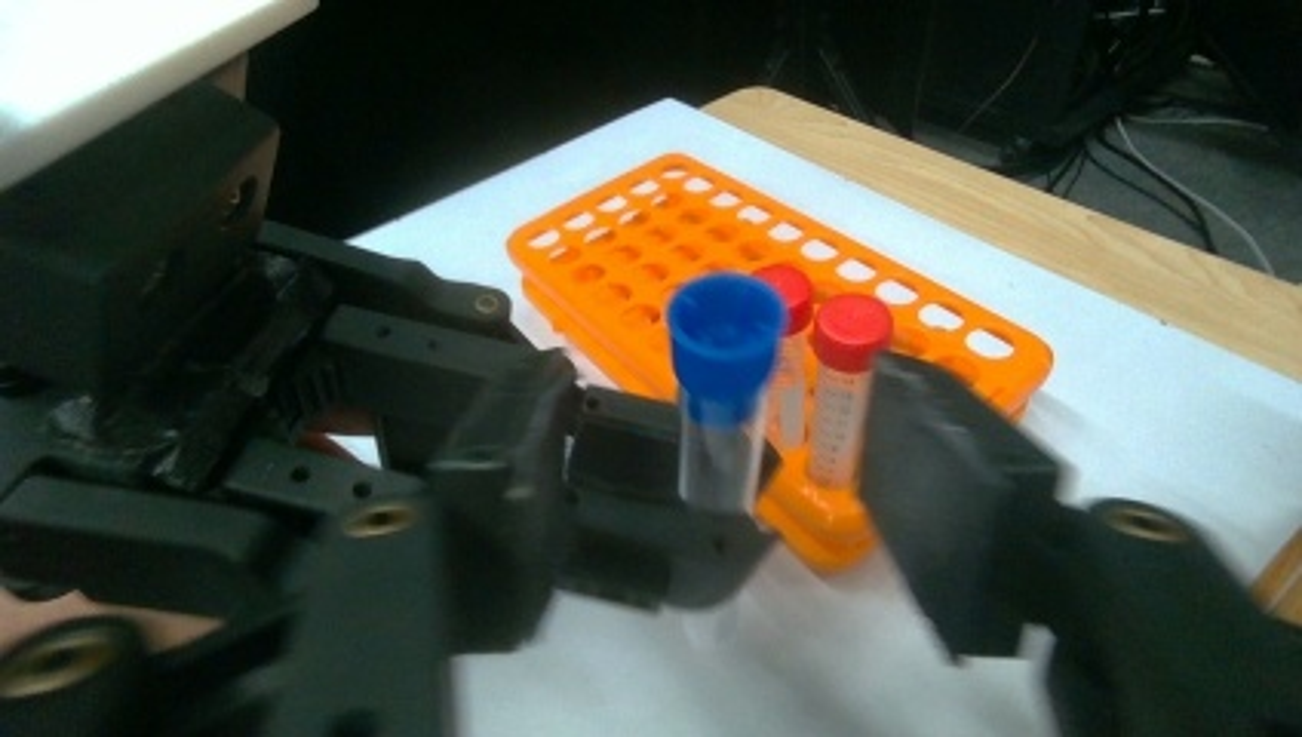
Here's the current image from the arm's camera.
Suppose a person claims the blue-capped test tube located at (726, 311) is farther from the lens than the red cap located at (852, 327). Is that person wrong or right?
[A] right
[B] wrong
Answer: [B] wrong
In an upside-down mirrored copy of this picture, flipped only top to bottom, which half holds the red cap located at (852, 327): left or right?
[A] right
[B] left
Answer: [A] right
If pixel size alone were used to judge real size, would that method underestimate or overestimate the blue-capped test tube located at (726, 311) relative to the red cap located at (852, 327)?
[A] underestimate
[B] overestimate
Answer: [B] overestimate
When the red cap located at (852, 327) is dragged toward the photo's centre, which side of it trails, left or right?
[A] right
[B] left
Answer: [A] right
